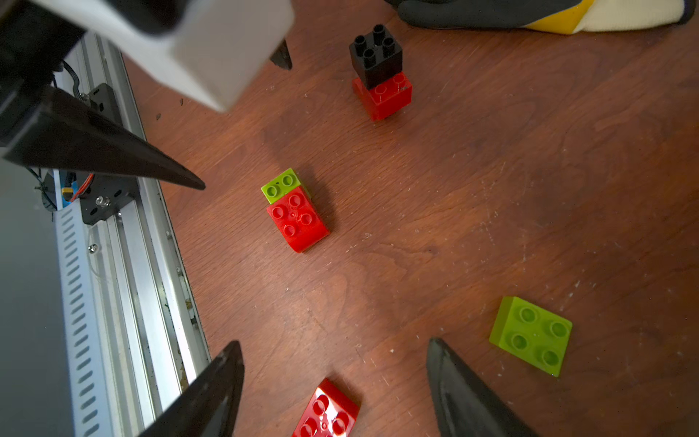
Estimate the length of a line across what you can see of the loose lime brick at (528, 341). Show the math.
Physical size ~ 3.2 cm
Endpoints: (521, 359), (543, 309)
Size in the image = sqrt((543 - 521)**2 + (359 - 309)**2) = 55 px
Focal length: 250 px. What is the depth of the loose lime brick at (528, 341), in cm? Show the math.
Distance = focal length * physical size / size in the image = 250 * 3.2 / 55 = 14.5 cm
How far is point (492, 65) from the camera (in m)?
0.217
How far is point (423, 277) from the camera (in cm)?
18.7
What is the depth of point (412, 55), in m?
0.239
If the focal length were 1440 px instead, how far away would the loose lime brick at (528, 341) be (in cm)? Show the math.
Distance = focal length * physical size / size in the image = 1440 * 3.2 / 55 = 83.8 cm
